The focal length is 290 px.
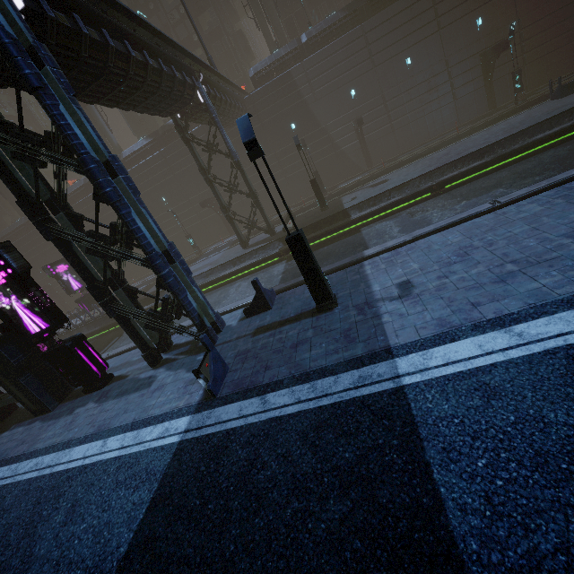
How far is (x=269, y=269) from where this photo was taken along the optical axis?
19078 mm

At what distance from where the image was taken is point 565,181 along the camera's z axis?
9.85 meters

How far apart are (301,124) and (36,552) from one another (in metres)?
34.1

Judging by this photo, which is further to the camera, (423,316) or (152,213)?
(152,213)

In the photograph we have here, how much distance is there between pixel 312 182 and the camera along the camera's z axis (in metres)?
21.1

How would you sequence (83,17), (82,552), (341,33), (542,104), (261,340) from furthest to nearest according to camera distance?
1. (341,33)
2. (542,104)
3. (83,17)
4. (261,340)
5. (82,552)

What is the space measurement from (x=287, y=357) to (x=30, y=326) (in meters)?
9.89

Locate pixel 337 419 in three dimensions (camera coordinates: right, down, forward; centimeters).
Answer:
(90, 236, 511)

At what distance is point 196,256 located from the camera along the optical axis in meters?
32.2

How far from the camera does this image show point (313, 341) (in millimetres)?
7559

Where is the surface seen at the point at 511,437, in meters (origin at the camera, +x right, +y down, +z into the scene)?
(2.88, 1.93, 3.68)

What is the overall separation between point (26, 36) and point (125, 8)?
622 cm

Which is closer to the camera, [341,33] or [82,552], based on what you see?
[82,552]

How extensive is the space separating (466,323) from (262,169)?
31.1 metres

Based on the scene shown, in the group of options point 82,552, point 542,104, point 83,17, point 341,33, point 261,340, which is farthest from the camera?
point 341,33

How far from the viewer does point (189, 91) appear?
17391 mm

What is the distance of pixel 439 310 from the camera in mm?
6375

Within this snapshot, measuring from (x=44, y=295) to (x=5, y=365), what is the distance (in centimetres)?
327

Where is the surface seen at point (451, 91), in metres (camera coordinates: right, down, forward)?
(15.96, -18.91, 27.83)

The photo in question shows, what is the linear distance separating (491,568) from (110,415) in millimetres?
9906

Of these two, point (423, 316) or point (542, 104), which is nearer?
point (423, 316)

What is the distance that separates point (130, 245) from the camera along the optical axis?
9.81m

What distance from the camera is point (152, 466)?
6.20 metres
